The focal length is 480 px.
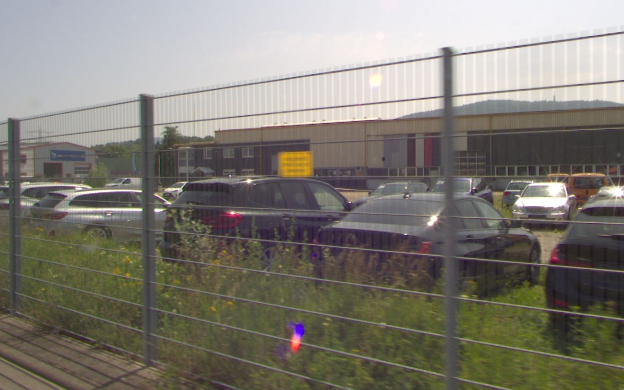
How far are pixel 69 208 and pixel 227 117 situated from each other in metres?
9.10

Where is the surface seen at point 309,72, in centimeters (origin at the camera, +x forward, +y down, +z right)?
(287, -70, -2)

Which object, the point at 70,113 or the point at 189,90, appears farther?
the point at 70,113

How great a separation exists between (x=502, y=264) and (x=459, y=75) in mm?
6706

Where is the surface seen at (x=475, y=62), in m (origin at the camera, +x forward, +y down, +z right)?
(2.33, -0.63, 0.81)

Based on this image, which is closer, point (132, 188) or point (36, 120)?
point (132, 188)

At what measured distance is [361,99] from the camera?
8.74 feet

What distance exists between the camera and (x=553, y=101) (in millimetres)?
2148

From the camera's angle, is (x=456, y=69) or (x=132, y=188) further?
(x=132, y=188)

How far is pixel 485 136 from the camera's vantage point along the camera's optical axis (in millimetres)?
2317

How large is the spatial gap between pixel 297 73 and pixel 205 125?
2.84 feet

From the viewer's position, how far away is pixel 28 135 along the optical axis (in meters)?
5.19

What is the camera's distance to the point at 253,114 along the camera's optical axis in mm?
3140

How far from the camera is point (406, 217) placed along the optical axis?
2.56 metres

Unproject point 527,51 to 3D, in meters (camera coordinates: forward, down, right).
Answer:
(2.13, -0.63, 0.98)

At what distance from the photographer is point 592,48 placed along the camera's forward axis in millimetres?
2073

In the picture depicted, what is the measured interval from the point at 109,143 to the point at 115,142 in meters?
0.14

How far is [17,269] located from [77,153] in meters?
1.81

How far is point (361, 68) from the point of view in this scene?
2.67 m

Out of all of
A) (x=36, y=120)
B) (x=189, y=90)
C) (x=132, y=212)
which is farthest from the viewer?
(x=132, y=212)

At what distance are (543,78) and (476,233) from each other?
0.77 metres

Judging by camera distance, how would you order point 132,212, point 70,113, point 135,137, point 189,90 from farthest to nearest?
point 132,212 → point 70,113 → point 135,137 → point 189,90

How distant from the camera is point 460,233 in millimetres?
2459
